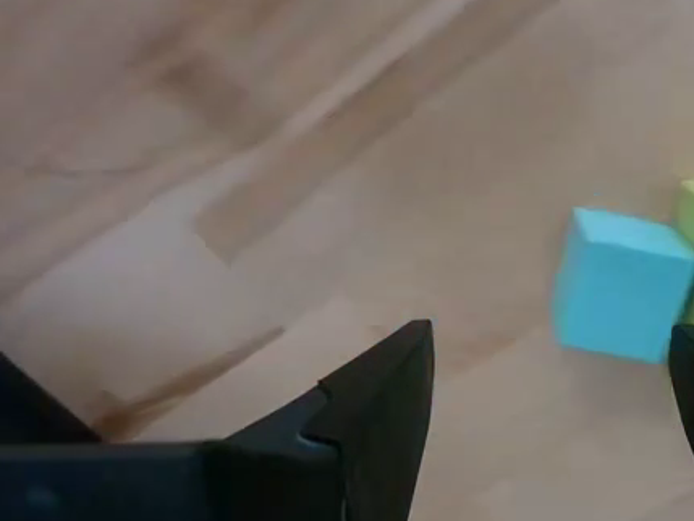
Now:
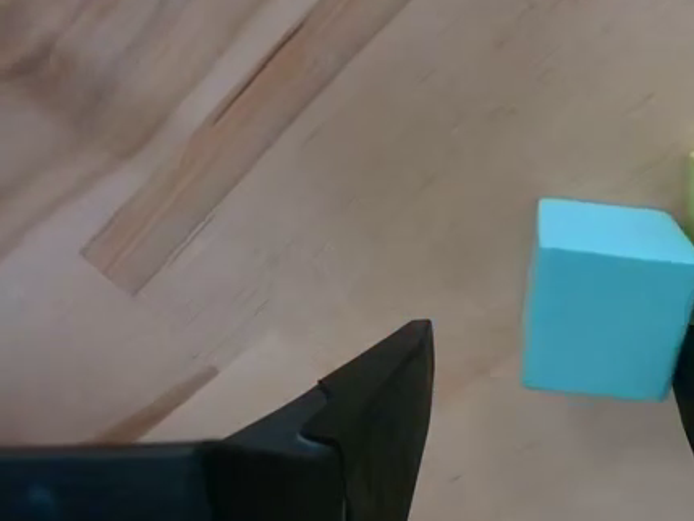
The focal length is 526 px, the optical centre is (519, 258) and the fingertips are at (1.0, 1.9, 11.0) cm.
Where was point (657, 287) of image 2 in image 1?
[661, 276]
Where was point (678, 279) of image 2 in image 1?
[678, 271]
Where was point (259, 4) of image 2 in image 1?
[373, 41]
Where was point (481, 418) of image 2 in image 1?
[510, 371]
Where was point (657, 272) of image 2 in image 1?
[663, 265]
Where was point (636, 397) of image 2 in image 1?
[639, 357]
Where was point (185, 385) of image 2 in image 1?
[252, 341]
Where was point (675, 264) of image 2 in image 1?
[677, 259]
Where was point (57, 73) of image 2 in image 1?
[203, 81]
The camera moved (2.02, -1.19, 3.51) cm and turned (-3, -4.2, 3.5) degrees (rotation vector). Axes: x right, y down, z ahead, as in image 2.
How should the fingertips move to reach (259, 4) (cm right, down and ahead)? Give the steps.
In image 1: (373, 41)
Lens distortion: small
Without the rotation = (373, 41) rotated by (3, 4.2, -3.5) degrees = (397, 21)
Parallax in x = 397 - 259 = 138 px
Pixels from centre = 397 - 519 = -122 px
Depth = (focal length * move right - pixels from centre * move ahead) / parallax = (526 * 2.02 - (-122) * 3.51) / 138 = (1062.52 - (-428.22)) / 138 = 1490.74 / 138 = 10.8 cm
Right of the camera = (x - centre x) * depth / focal length = (259 - 519) * 10.8 / 526 = -5.3 cm
Down from the camera = (y - centre y) * depth / focal length = (4 - 258) * 10.8 / 526 = -5.2 cm
Offset = (right, down, depth) - fingertips = (-5.3, -5.2, 10.8) - (1.0, 1.9, 11.0) = (-6.3, -7.1, -0.2) cm
Between the fingers? no
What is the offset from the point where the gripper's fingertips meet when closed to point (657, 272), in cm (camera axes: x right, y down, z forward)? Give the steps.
In image 1: (663, 265)
Lens distortion: small
Without the rotation = (663, 265) rotated by (3, 4.2, -3.5) degrees = (705, 227)
Parallax in x = 705 - 657 = 48 px
Pixels from centre = 705 - 519 = 186 px
Depth = (focal length * move right - pixels from centre * move ahead) / parallax = (526 * 2.02 - 186 * 3.51) / 48 = (1062.52 - 652.86) / 48 = 409.66 / 48 = 8.5 cm
Right of the camera = (x - centre x) * depth / focal length = (657 - 519) * 8.5 / 526 = 2.2 cm
Down from the camera = (y - centre y) * depth / focal length = (272 - 258) * 8.5 / 526 = 0.2 cm
Offset = (right, down, depth) - fingertips = (2.2, 0.2, 8.5) - (1.0, 1.9, 11.0) = (1.2, -1.7, -2.5) cm
Between the fingers? no
